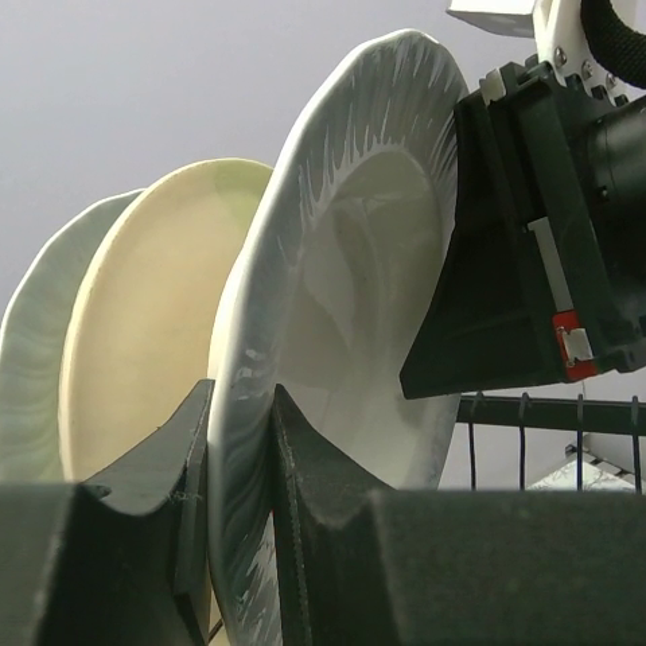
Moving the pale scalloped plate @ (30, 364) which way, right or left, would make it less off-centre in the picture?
right
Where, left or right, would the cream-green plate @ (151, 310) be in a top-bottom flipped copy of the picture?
left
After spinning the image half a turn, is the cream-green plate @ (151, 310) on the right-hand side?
yes
